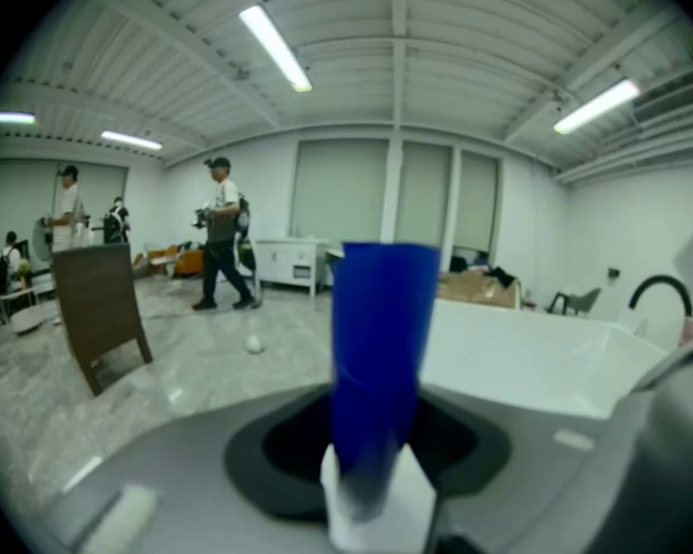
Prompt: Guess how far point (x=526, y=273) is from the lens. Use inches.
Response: 90.8

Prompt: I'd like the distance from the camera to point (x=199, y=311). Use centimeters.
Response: 172.0

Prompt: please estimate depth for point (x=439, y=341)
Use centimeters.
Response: 56.3

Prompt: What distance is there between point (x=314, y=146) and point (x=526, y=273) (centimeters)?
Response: 415.8

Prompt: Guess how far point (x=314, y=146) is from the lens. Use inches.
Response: 113.1

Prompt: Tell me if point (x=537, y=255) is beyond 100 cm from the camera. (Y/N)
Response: Y

